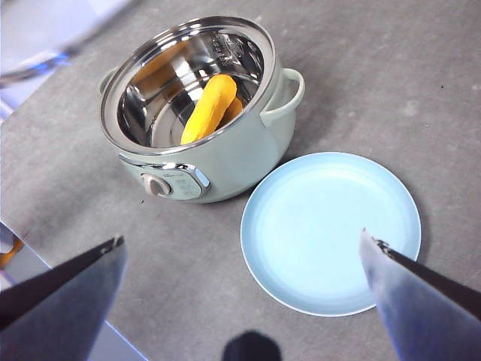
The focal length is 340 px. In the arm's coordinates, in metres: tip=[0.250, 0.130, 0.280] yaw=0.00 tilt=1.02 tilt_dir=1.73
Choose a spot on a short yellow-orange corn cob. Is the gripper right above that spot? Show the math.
Short yellow-orange corn cob: at (209, 110)
Where the gripper would land: (311, 357)
Gap right in the picture: about -0.098 m
Gap up in the picture: about 0.290 m
Picture right, in the arm's axes = (cos(yaw), sin(yaw)) = (cos(0.00), sin(0.00)) = (1.000, 0.000)
Picture up, in the arm's axes = (-sin(yaw), cos(yaw)) = (0.000, 1.000)
Move = gap right * picture right + gap up * picture up = -0.098 * (1.000, 0.000) + 0.290 * (0.000, 1.000) = (-0.098, 0.290) m
New position = tip + move = (0.250, 0.130) + (-0.098, 0.290) = (0.152, 0.420) m
Distance to move = sqrt((-0.098)^2 + 0.290^2) = 0.306 m
Lined up (within 0.02 m)? 0.306 >= 0.02, so no
